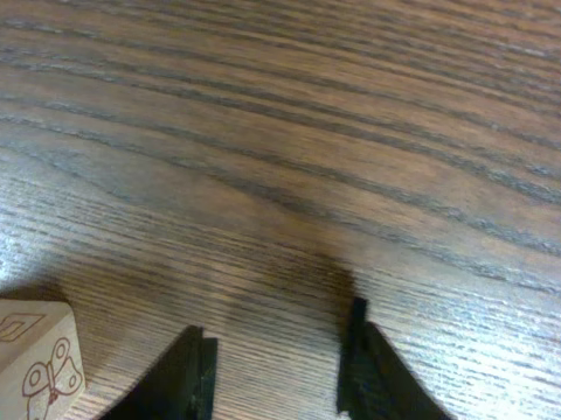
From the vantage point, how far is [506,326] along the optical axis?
0.096 meters

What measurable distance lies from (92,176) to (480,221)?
0.093 metres

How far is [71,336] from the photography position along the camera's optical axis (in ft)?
0.332

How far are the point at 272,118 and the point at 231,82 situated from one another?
1.2 cm

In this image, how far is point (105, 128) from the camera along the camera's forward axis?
88 millimetres

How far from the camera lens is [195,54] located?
0.270 feet

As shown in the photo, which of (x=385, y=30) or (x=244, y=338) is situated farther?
(x=244, y=338)

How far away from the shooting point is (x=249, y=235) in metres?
0.093

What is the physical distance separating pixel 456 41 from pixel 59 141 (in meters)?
0.093

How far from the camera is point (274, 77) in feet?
0.273

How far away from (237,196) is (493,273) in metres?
0.064

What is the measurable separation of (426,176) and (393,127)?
0.014 metres

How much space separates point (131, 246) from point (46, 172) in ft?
0.093

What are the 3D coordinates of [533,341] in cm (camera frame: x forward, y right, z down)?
(9.7, 6.3, 3.3)

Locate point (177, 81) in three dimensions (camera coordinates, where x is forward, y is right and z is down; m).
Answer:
(0.084, -0.023, -0.029)

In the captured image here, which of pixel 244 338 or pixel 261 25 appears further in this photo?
pixel 244 338

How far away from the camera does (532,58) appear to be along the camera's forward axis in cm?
8.0

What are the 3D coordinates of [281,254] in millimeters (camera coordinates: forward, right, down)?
(94, 0, 11)

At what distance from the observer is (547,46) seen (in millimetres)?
79

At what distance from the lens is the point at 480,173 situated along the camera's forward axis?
0.087m
